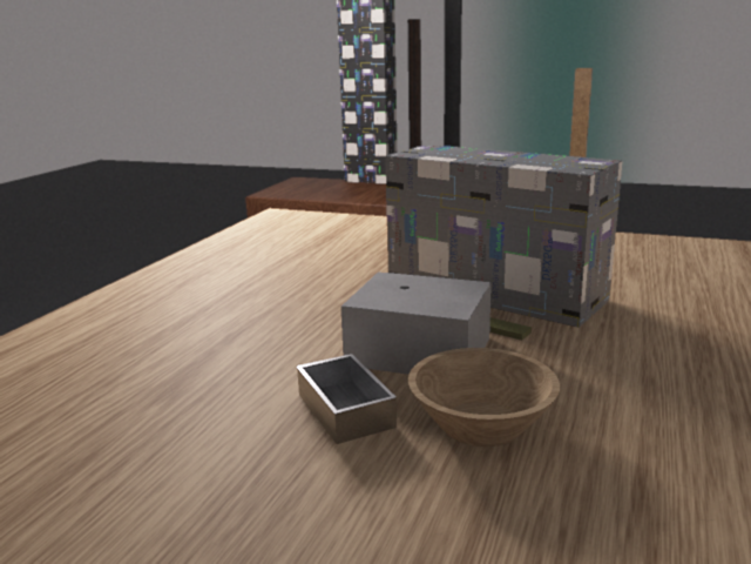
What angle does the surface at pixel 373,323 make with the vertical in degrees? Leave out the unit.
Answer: 0
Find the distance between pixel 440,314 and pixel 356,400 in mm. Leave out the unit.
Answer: 90
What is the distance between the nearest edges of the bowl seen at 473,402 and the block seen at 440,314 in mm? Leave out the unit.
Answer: 10
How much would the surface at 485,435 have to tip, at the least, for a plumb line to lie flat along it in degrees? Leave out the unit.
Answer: 35
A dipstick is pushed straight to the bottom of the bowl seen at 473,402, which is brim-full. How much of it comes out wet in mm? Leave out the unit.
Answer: 31
